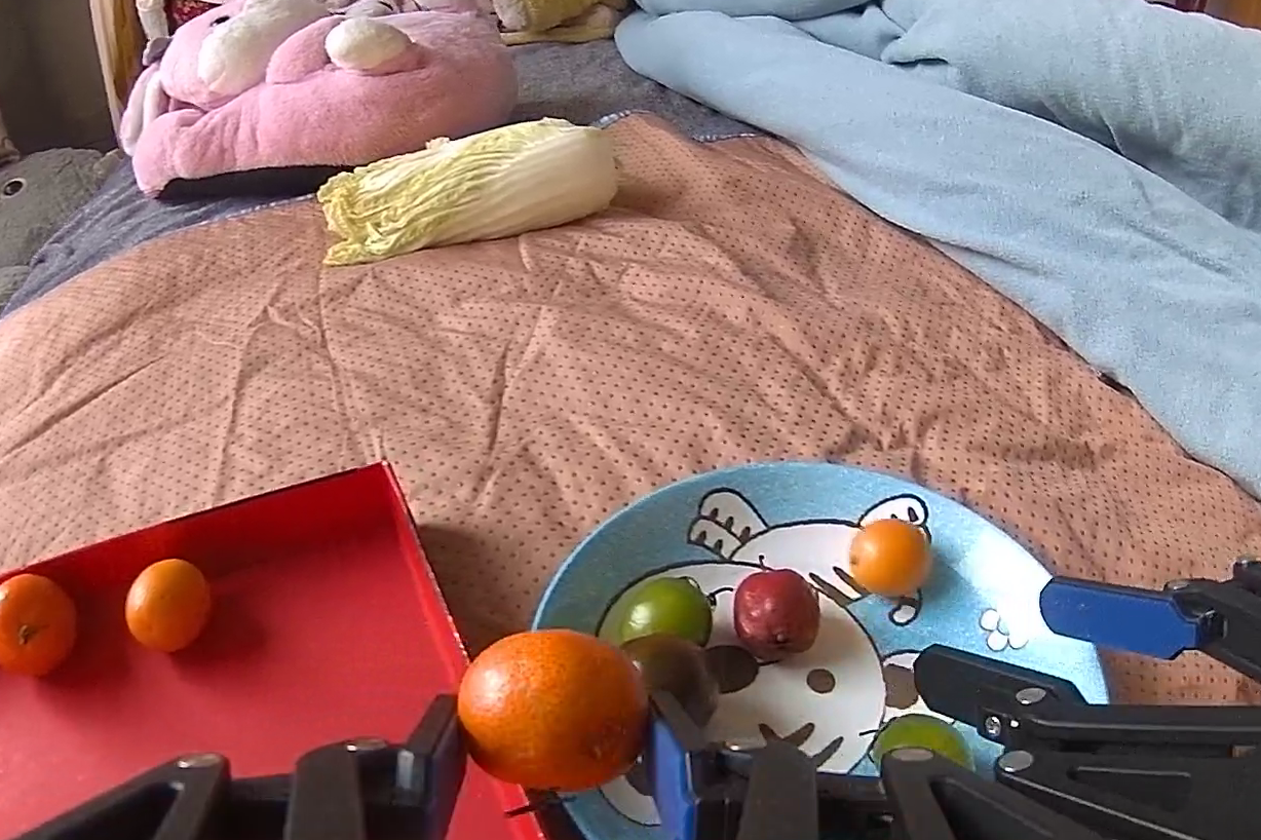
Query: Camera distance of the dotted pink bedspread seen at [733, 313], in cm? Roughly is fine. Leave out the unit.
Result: 41
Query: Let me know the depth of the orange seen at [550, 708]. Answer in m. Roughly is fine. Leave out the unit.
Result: 0.13
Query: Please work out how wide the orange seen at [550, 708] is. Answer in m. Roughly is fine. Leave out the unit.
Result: 0.03
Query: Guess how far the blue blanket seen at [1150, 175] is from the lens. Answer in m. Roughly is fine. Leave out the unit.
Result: 0.37
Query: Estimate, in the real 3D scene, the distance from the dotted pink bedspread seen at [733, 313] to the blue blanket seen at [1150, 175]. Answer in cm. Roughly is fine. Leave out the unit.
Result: 35
